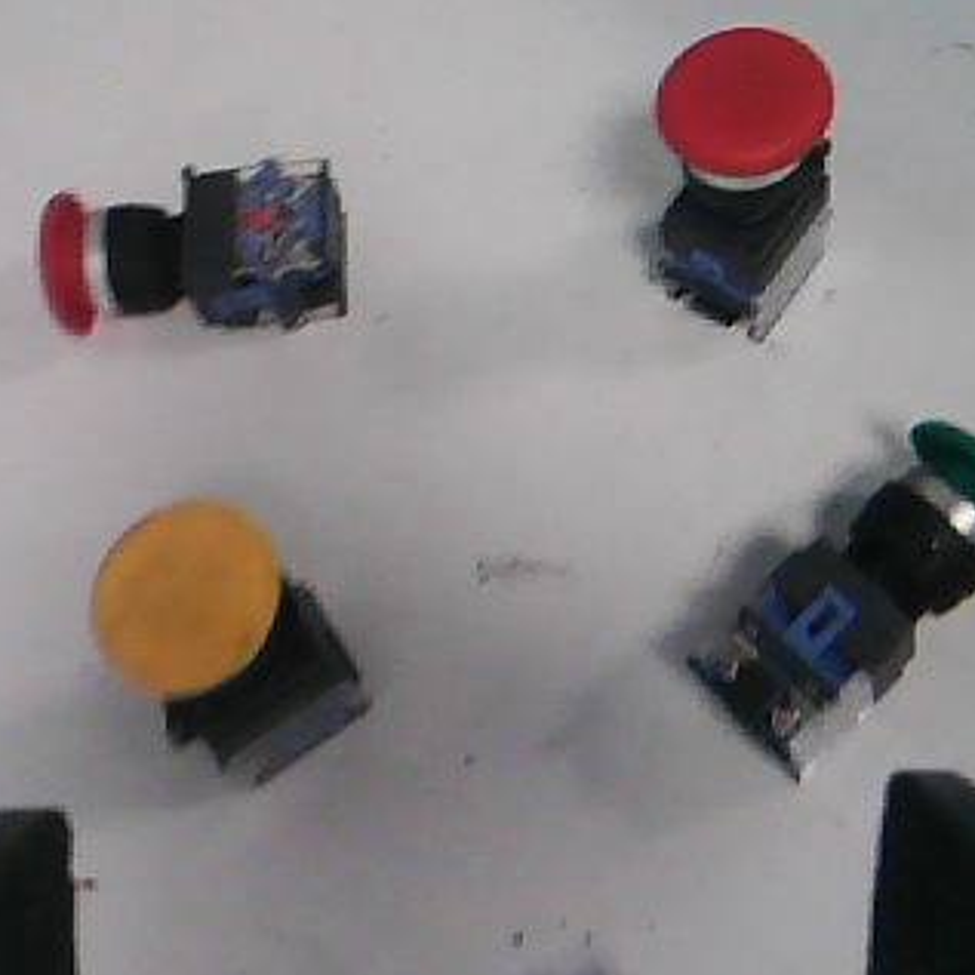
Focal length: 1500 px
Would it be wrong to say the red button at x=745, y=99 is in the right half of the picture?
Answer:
no
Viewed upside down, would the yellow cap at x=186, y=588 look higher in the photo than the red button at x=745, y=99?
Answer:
yes
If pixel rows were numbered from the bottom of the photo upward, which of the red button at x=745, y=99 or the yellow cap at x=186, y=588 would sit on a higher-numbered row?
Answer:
the red button
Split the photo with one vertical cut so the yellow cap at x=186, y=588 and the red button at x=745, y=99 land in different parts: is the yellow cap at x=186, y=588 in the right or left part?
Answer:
left
